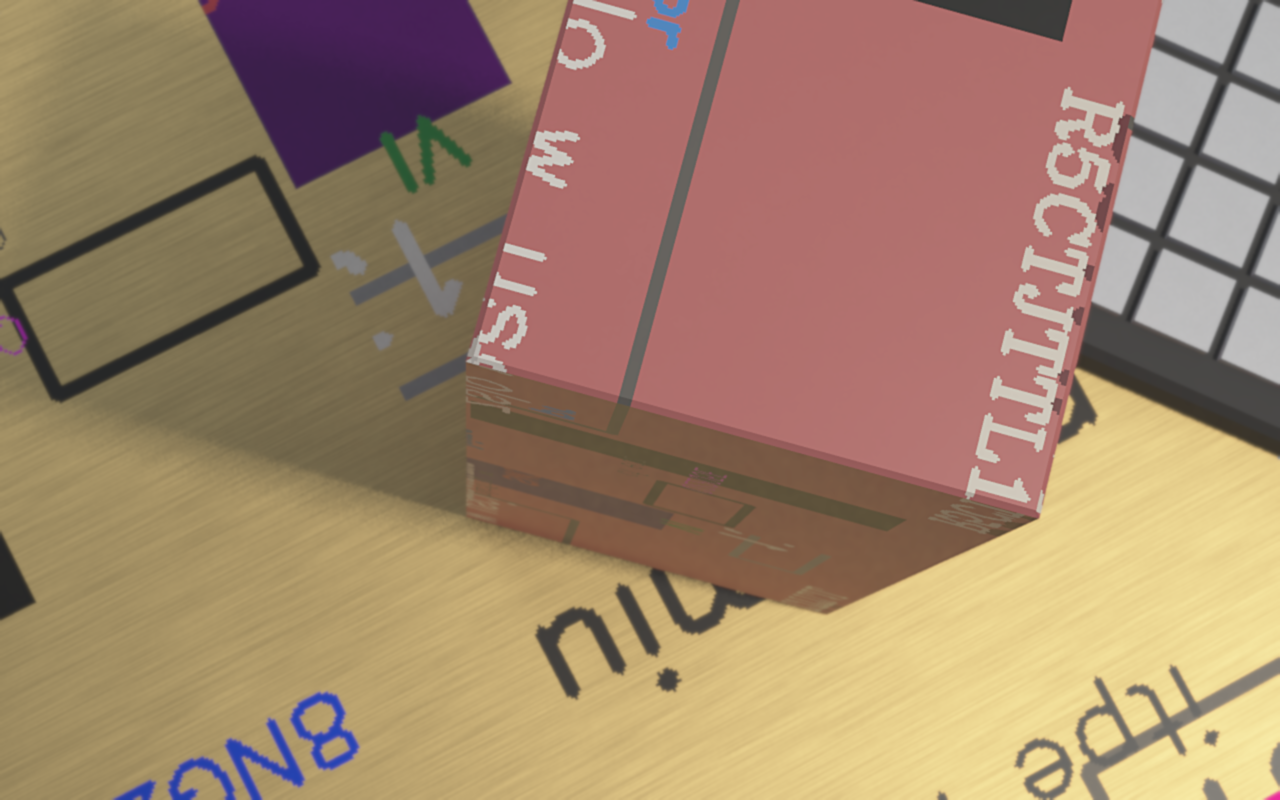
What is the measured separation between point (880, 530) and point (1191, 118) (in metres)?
0.18

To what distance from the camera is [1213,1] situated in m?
0.50

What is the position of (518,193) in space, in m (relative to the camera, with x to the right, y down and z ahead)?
(-0.015, -0.026, 0.310)

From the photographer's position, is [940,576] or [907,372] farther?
[940,576]

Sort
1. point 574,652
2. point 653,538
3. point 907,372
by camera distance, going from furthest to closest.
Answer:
1. point 574,652
2. point 653,538
3. point 907,372

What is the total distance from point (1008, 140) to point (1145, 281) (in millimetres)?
186

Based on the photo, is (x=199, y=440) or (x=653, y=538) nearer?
(x=653, y=538)

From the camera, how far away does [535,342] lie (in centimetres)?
30.7

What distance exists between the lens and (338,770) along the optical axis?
0.48m

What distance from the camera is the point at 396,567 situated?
1.600 ft

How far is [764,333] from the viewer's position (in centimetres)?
30.9

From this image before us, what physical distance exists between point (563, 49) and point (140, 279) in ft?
0.67

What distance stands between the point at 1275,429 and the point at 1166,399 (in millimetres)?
22

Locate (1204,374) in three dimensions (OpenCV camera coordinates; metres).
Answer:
(0.114, -0.005, 0.491)

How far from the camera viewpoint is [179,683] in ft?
1.58

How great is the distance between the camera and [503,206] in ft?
1.64

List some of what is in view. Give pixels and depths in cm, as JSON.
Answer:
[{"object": "box", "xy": [799, 282], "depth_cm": 31.0}]

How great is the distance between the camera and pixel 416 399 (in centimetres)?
49.3
